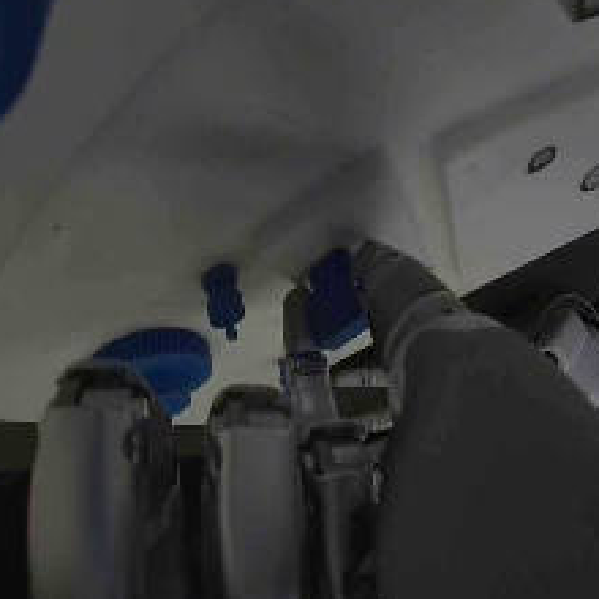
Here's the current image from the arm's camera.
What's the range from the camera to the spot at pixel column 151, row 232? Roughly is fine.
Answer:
Roughly 111 millimeters.
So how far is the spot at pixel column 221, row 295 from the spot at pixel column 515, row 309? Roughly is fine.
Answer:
Roughly 335 millimeters.
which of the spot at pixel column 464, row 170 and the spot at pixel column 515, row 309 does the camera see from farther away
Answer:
The spot at pixel column 515, row 309.
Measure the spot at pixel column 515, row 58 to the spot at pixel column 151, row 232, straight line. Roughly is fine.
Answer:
Roughly 116 millimeters.
